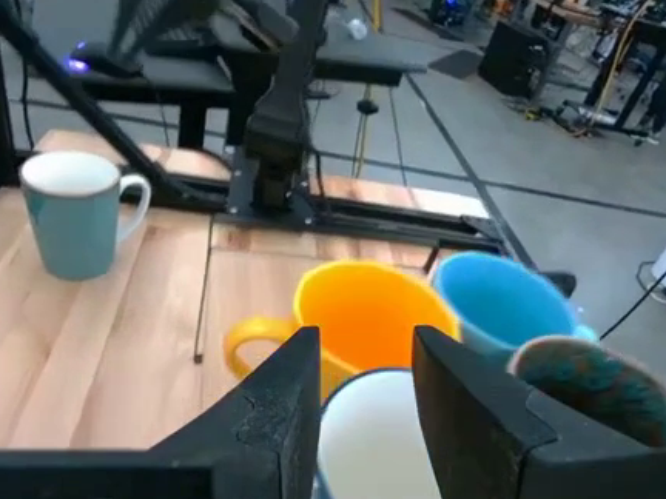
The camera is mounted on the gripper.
Check: the spot at pixel <420, 330> nearer than 0.2 ft to camera? Reply YES or NO. -> NO
Calculate the distance from the spot at pixel <420, 330> to the spot at pixel <437, 73>. (Unit: feet) -> approximately 17.4 ft
what depth is the spot at pixel <202, 57> at
(Unit: feet) -> approximately 3.3 ft
distance the spot at pixel <346, 137> and the spot at pixel <515, 19>
(Unit: feet) -> approximately 9.8 ft
